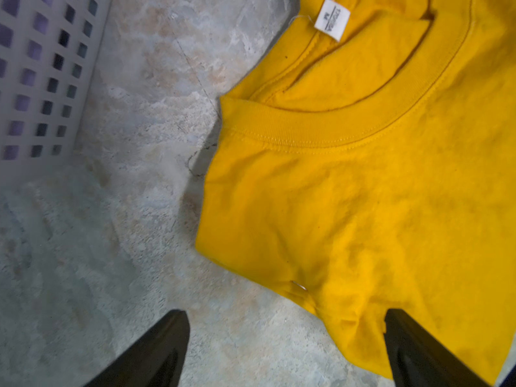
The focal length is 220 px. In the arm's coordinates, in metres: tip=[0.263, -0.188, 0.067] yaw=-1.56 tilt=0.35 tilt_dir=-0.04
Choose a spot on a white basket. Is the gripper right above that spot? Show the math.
White basket: at (39, 36)
Going straight down, the gripper lands at: (285, 270)
Gap right in the image ≈ -0.106 m
Gap up in the image ≈ 0.114 m
Image right, in the arm's axes = (cos(yaw), sin(yaw)) = (cos(-1.56), sin(-1.56)) = (0.011, -1.000)
Image up, in the arm's axes = (-sin(yaw), cos(yaw)) = (1.000, 0.011)
Move = gap right * image right + gap up * image up = -0.106 * (0.011, -1.000) + 0.114 * (1.000, 0.011) = (0.113, 0.107) m
New position = tip + move = (0.263, -0.188) + (0.113, 0.107) = (0.376, -0.081) m
Length of the move = sqrt(0.113^2 + 0.107^2) = 0.156 m
Lined up (within 0.02 m)? 0.156 >= 0.02, so no
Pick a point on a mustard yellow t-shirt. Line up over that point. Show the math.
Mustard yellow t-shirt: at (406, 156)
Going straight down, the gripper lands at: (285, 270)
Gap right in the image ≈ 0.079 m
Gap up in the image ≈ 0.067 m
Image right, in the arm's axes = (cos(yaw), sin(yaw)) = (cos(-1.56), sin(-1.56)) = (0.011, -1.000)
Image up, in the arm's axes = (-sin(yaw), cos(yaw)) = (1.000, 0.011)
Move = gap right * image right + gap up * image up = 0.079 * (0.011, -1.000) + 0.067 * (1.000, 0.011) = (0.068, -0.078) m
New position = tip + move = (0.263, -0.188) + (0.068, -0.078) = (0.331, -0.266) m
Length of the move = sqrt(0.068^2 + (-0.078)^2) = 0.103 m
Lined up before the move (within 0.02 m)? 0.103 >= 0.02, so no
